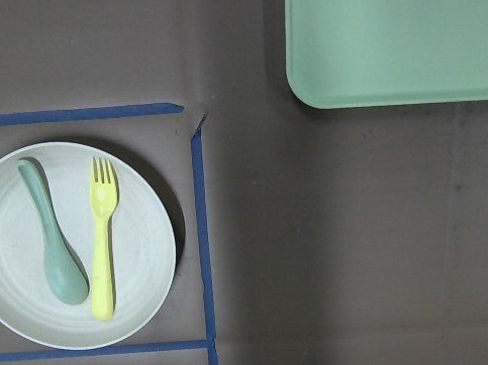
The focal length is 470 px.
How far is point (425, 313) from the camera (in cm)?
48.4
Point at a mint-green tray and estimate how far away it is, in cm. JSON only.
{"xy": [364, 45], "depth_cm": 41.3}
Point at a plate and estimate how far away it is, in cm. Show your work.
Position in the image: (2, 240)
Endpoints: (67, 143), (67, 348)
Apparent size = 348 - 143 = 205 px
Physical size ≈ 20.3 cm
Depth = focal length × physical size / apparent size = 470 × 20.3 / 205 = 46.5 cm
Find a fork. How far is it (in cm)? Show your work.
Position in the image: (103, 194)
Endpoints: (104, 159), (104, 320)
Apparent size = 320 - 159 = 161 px
Physical size ≈ 15.8 cm
Depth = focal length × physical size / apparent size = 470 × 15.8 / 161 = 46.1 cm
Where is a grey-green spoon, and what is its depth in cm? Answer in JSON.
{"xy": [65, 277], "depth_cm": 45.8}
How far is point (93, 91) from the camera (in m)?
0.423
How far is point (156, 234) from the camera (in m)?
0.456
